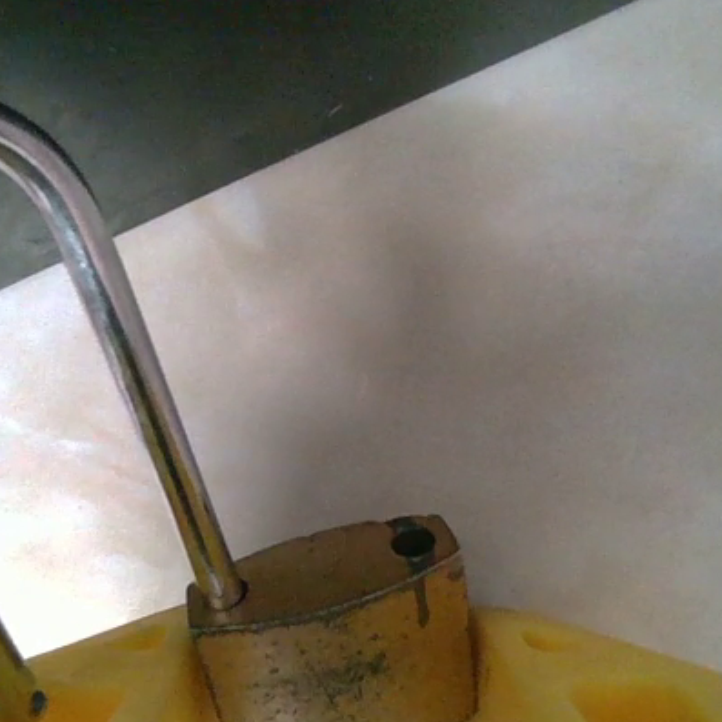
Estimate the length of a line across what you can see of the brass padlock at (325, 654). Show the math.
Real size ≈ 3.0 cm
Edge pixels: (209, 685), (468, 617)
Size in the image = √((468 − 209)² + (685 − 617)²) = 268 px
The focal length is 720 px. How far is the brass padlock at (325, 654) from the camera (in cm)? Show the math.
Depth = focal length × real size ÷ size in the image = 720 × 3.0 ÷ 268 = 8.1 cm
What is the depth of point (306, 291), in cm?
9.6
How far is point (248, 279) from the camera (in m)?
0.098
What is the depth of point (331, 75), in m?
0.081
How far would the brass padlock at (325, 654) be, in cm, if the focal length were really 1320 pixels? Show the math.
Depth = focal length × real size ÷ size in the image = 1320 × 3.0 ÷ 268 = 14.8 cm
